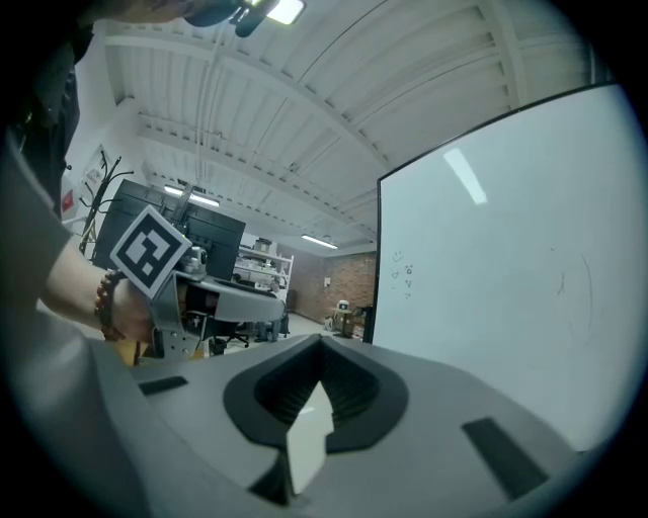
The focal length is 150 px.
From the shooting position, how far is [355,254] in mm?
4517

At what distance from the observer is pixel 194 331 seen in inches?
5.25

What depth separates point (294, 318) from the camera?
447.3 centimetres

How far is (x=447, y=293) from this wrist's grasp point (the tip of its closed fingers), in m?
0.403

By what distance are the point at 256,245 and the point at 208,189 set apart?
1.769 meters

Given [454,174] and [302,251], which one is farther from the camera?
[302,251]

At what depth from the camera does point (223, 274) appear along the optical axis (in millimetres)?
1167

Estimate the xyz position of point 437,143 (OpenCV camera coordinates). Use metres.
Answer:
(1.378, -1.393, 1.363)

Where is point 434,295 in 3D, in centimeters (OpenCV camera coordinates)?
(30.2, 10.9, 36.4)

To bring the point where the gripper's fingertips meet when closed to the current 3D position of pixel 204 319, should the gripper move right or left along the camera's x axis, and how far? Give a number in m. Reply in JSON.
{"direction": "left", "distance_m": 0.143}

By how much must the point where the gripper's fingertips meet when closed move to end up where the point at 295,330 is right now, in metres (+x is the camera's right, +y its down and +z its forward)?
(-0.745, 1.786, 3.450)

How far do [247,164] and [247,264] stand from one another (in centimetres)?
227.7

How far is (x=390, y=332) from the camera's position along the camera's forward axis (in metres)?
0.451

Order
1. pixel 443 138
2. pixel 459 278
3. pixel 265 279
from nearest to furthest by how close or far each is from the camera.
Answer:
1. pixel 459 278
2. pixel 443 138
3. pixel 265 279

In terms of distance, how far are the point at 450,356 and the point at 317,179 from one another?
8.767ft

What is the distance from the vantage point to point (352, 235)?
4309mm

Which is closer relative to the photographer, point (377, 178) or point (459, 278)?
point (459, 278)

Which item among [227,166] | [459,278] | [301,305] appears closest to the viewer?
[459,278]

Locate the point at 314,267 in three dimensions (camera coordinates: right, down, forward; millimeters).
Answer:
(-380, 380, 5246)

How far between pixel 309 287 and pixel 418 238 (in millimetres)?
4744

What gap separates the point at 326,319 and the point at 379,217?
3956 mm

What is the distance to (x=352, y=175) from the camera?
2205 mm

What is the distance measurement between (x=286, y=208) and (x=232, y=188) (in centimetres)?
127.5

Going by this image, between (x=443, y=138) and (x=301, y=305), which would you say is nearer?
(x=443, y=138)

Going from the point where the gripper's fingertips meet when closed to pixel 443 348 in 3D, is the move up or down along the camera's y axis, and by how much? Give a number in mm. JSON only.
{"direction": "down", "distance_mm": 185}

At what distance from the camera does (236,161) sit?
202.2 cm

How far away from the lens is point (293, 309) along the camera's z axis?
495.6 cm
